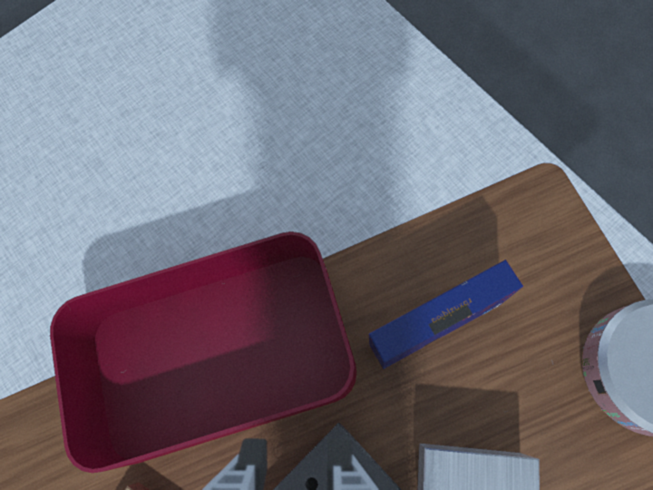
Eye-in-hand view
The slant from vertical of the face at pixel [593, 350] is 0°.
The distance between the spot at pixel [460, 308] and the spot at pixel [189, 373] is 19.8 cm.
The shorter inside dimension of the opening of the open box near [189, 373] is 10.6 cm.
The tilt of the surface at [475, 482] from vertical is 90°.
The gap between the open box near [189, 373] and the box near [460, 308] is 1.3 cm.
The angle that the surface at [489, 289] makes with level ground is 0°.
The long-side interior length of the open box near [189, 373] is 17.8 cm.
